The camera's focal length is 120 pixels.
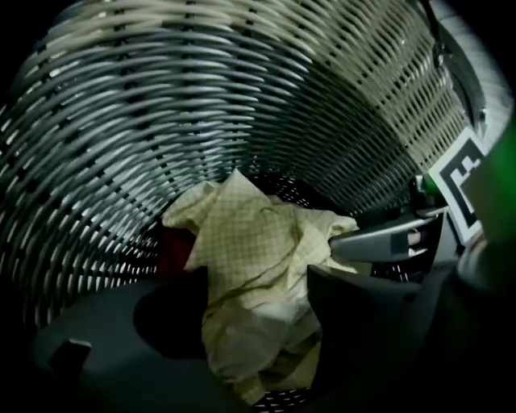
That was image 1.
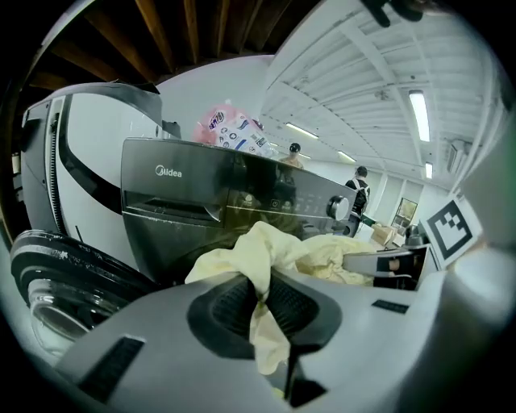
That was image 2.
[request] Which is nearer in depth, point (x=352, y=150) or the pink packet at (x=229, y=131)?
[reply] The pink packet at (x=229, y=131).
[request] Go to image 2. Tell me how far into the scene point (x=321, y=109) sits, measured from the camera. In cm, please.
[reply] 210 centimeters.
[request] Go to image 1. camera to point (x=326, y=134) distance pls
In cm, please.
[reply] 12 centimeters.
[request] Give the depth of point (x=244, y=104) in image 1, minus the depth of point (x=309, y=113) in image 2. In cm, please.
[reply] -236 centimeters.
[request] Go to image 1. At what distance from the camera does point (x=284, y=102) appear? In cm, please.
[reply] 9 centimeters.
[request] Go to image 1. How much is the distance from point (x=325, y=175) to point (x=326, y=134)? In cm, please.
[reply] 7 centimeters.
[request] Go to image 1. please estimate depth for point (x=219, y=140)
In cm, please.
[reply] 10 centimeters.
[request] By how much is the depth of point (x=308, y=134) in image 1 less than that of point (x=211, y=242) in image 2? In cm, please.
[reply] 9 centimeters.
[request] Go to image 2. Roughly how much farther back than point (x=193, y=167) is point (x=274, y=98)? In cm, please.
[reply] 205 centimeters.
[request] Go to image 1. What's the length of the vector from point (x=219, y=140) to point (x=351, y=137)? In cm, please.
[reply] 15 centimeters.
